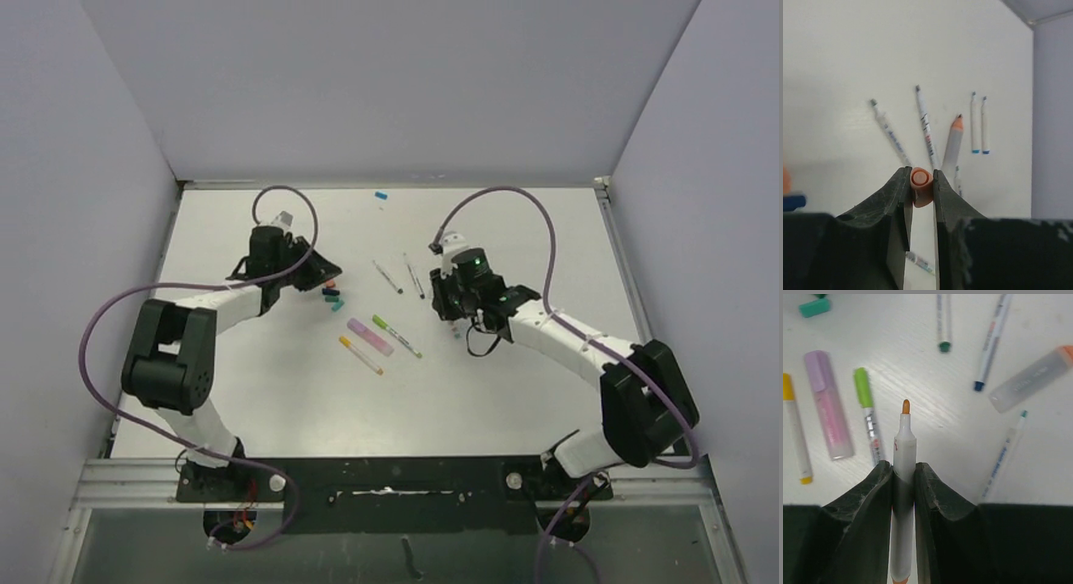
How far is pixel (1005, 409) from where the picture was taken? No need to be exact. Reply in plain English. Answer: Relative to the camera, pixel (1005, 409) sits at a depth of 237 millimeters.
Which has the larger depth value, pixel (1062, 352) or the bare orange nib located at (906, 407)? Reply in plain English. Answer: Of pixel (1062, 352) and the bare orange nib located at (906, 407), the more distant from the viewpoint is pixel (1062, 352).
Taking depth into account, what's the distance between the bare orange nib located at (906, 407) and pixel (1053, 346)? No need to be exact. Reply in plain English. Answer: As the crow flies, the bare orange nib located at (906, 407) to pixel (1053, 346) is 182 millimeters.
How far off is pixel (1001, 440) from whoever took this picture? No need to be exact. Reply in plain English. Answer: The distance between the lens and pixel (1001, 440) is 243 millimeters.
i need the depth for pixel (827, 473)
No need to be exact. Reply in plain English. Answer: Looking through the camera, pixel (827, 473) is about 249 millimeters away.
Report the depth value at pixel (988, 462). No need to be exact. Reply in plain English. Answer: Pixel (988, 462) sits 244 millimeters from the camera.
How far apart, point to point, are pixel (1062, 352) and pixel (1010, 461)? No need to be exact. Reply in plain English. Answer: A straight line from pixel (1062, 352) to pixel (1010, 461) would be 113 millimeters long.
